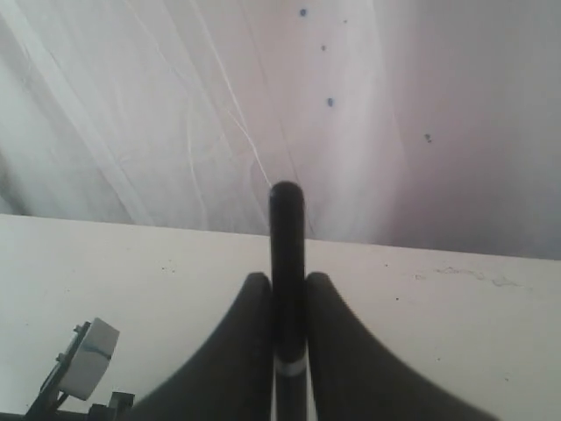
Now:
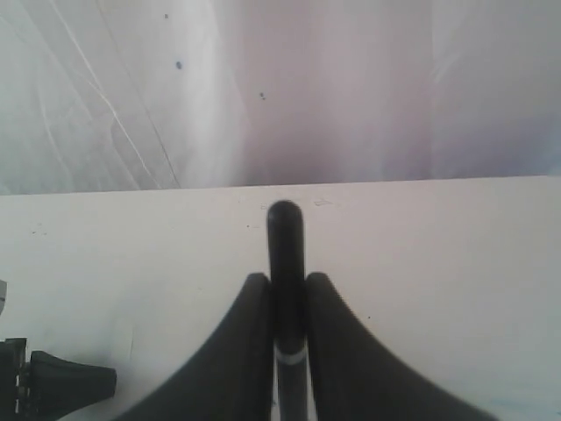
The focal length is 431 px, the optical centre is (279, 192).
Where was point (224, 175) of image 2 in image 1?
[366, 231]
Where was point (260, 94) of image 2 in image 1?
[424, 136]
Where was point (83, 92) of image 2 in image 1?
[228, 129]
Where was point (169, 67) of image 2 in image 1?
[319, 105]
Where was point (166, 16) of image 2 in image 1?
[323, 47]
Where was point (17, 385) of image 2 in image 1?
out of view
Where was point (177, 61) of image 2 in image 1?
[328, 98]
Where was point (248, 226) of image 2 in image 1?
[397, 299]
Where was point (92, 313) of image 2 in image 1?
hidden
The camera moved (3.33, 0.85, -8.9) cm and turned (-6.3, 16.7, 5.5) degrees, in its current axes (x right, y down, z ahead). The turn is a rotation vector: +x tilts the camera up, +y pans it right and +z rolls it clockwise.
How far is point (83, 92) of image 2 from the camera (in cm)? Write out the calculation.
In image 1: (228, 129)
Lens distortion: small
Corrected for the turn = (228, 129) rotated by (6.3, -16.7, -5.5) degrees = (80, 84)
Parallax in y = 84 - 92 = -8 px, too small to triangulate
Depth by eye ~ 65.2 cm
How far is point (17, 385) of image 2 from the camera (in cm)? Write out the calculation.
In image 1: out of view, so can't triangulate
Depth by eye ~ 34.8 cm
